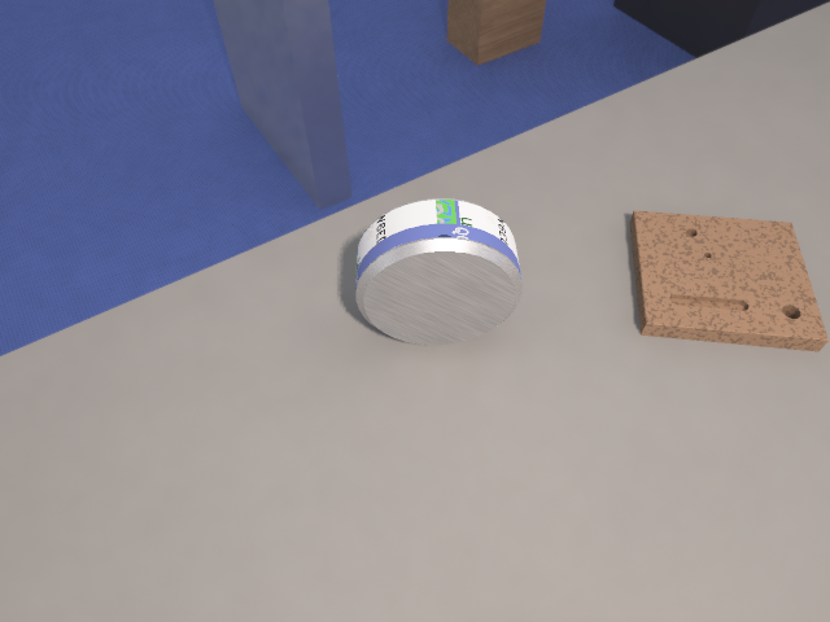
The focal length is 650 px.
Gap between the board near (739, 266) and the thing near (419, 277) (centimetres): 7.7 cm
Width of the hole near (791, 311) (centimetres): 1.0 cm
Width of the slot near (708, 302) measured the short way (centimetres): 0.8 cm
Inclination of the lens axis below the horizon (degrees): 53°
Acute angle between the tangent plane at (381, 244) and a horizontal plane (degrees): 41°
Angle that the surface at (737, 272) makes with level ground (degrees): 0°
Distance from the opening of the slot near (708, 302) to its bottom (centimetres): 0.4 cm
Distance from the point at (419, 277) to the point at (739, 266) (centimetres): 20.1 cm
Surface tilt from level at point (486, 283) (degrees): 90°
